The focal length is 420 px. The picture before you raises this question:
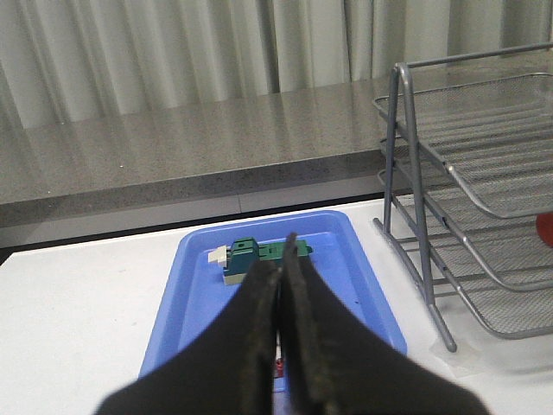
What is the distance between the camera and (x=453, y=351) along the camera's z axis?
42.4 centimetres

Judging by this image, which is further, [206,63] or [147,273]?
[206,63]

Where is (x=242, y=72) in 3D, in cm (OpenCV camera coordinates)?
(-9.7, -32.2, 117.6)

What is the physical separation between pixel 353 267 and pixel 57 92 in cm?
102.1

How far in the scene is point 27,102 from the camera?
3.853ft

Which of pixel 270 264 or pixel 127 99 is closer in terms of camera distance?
pixel 270 264

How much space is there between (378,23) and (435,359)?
3.045ft

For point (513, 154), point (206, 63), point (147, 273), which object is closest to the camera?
point (513, 154)

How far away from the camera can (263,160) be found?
736 millimetres

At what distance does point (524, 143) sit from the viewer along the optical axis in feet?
1.582

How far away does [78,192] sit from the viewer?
0.720 metres

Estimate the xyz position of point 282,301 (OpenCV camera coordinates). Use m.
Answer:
(0.001, 0.028, 0.106)

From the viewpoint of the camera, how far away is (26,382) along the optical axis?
1.570 feet

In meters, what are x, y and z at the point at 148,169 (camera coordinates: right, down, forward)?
(-0.235, -0.033, 0.772)

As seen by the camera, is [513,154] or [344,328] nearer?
[344,328]

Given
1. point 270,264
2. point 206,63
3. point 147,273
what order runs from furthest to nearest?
point 206,63
point 147,273
point 270,264

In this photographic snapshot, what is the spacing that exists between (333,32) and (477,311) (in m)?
0.899

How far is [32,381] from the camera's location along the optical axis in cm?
47.8

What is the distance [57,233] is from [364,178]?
1.803 ft

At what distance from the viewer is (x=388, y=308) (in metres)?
0.454

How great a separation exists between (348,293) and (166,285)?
0.233 metres

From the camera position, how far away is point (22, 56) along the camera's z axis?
1137 millimetres

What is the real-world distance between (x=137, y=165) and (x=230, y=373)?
0.787 meters
